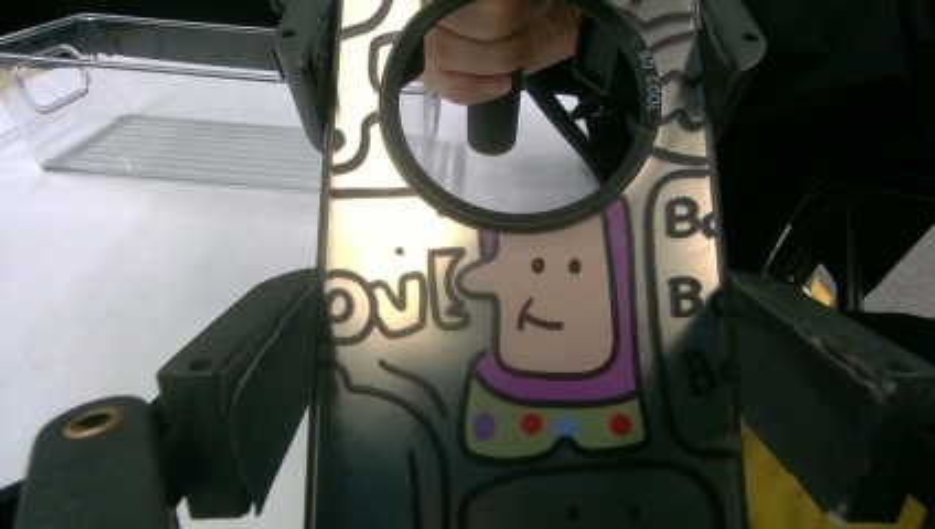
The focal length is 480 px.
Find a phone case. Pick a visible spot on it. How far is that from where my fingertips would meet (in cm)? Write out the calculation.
Where the fingertips would meet: pixel (509, 296), depth ≈ 11.4 cm
Phone case: pixel (523, 406), depth ≈ 7.8 cm
Ahead = object depth − fingertip depth = 7.8 − 11.4 = -3.6 cm
Right of the fingertips ≈ -0.1 cm
Down from the fingertips ≈ 1.6 cm
Straight-line distance = √(ahead² + right² + down²) = √((-3.6)² + (-0.1)² + 1.6²) = 3.9 cm
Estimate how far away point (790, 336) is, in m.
0.067
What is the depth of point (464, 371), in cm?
8.0
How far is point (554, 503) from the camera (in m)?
0.075
